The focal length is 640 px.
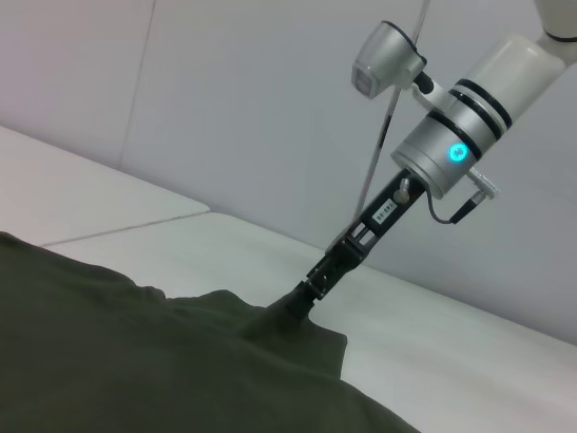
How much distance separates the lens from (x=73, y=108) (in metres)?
0.953

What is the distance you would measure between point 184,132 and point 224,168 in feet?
0.253

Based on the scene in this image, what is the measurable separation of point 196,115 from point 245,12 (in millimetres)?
150

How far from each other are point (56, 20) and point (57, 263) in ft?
1.759

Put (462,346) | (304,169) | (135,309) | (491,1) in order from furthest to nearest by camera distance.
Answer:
(304,169) → (491,1) → (462,346) → (135,309)

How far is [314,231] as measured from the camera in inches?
33.17

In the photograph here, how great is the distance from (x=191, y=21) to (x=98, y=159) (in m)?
0.248

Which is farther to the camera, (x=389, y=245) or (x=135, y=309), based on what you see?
(x=389, y=245)

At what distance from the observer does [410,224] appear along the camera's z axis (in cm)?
79.4

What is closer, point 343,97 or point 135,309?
point 135,309

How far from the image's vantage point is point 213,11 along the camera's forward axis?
848mm

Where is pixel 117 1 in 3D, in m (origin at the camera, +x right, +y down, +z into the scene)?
(-0.235, -0.296, 0.898)

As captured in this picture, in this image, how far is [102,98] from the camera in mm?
932

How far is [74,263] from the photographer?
0.539 meters

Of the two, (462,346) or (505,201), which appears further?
(505,201)

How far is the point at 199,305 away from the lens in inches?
20.87

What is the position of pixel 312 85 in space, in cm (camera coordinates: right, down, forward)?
(3.1, -16.6, 81.4)

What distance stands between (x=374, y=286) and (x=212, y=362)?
1.132 feet

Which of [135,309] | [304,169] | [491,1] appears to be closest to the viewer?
[135,309]

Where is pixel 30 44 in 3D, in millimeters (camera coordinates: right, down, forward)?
(-382, -253, 963)

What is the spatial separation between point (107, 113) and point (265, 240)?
0.319m

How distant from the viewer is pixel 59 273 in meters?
0.519

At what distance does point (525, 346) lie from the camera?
0.680 m
